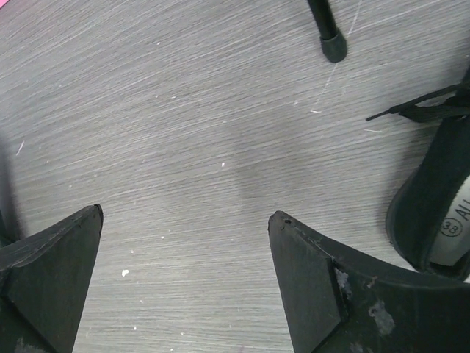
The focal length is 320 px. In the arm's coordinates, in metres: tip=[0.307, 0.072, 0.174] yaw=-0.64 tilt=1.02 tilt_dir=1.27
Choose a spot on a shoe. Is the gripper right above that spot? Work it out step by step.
Shoe: pixel (443, 209)
Spot straight below the gripper: (270, 203)
Gap right in the picture ≈ 0.117 m
Gap up in the picture ≈ 0.001 m
Picture right, in the arm's axes = (cos(yaw), sin(yaw)) = (cos(-0.64), sin(-0.64)) = (0.802, -0.597)
Picture up, in the arm's axes = (-sin(yaw), cos(yaw)) = (0.597, 0.802)
Move = gap right * picture right + gap up * picture up = 0.117 * (0.802, -0.597) + 0.001 * (0.597, 0.802) = (0.094, -0.069) m
Goal = tip + move = (0.307, 0.072) + (0.094, -0.069) = (0.401, 0.003) m
Length of the move = sqrt(0.094^2 + (-0.069)^2) = 0.117 m
Lined up (within 0.02 m)? 0.117 >= 0.02, so no
